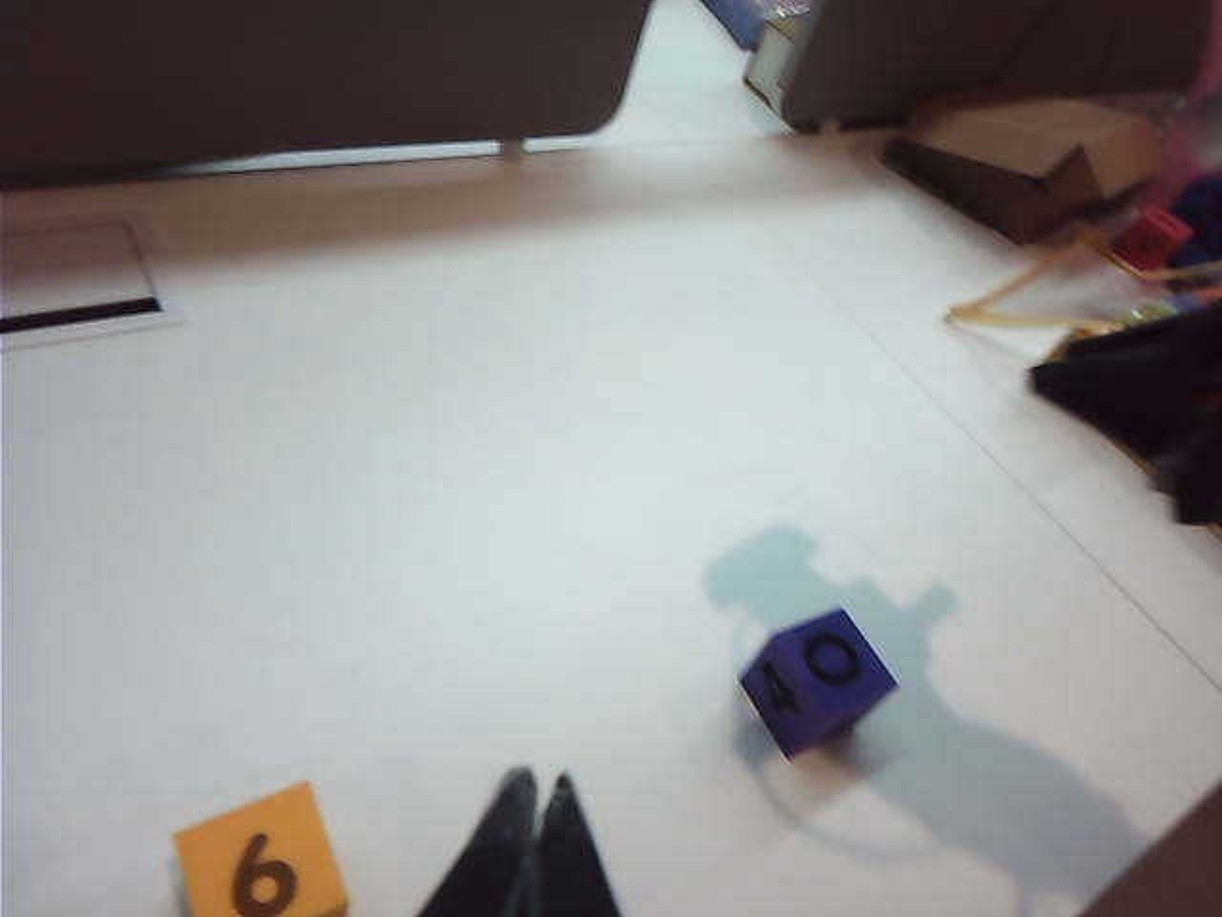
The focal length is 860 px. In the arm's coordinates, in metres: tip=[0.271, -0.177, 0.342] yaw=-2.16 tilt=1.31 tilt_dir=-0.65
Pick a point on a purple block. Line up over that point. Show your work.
Purple block: pixel (820, 673)
Spot straight below the gripper: below the image
Error right in the image ~ 0.170 m
Error up in the image ~ 0.204 m
Image right, in the arm's axes = (cos(yaw), sin(yaw)) = (cos(-2.16), sin(-2.16)) = (-0.556, -0.831)
Image up, in the arm's axes = (-sin(yaw), cos(yaw)) = (0.831, -0.556)
Move = error right * image right + error up * image up = 0.170 * (-0.556, -0.831) + 0.204 * (0.831, -0.556) = (0.075, -0.255) m
New position = tip + move = (0.271, -0.177) + (0.075, -0.255) = (0.346, -0.432) m
Length of the move = sqrt(0.075**2 + (-0.255)**2) = 0.266 m
Lined up to begin with (within 0.02 m)? 0.266 >= 0.02, so no
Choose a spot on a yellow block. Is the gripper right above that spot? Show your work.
Yellow block: pixel (260, 862)
Spot straight below the gripper: below the image
Error right in the image ~ -0.070 m
Error up in the image ~ 0.085 m
Image right, in the arm's axes = (cos(yaw), sin(yaw)) = (cos(-2.16), sin(-2.16)) = (-0.556, -0.831)
Image up, in the arm's axes = (-sin(yaw), cos(yaw)) = (0.831, -0.556)
Move = error right * image right + error up * image up = -0.070 * (-0.556, -0.831) + 0.085 * (0.831, -0.556) = (0.110, 0.011) m
New position = tip + move = (0.271, -0.177) + (0.110, 0.011) = (0.381, -0.166) m
Length of the move = sqrt(0.110**2 + 0.011**2) = 0.111 m
Lined up (within 0.02 m)? 0.111 >= 0.02, so no
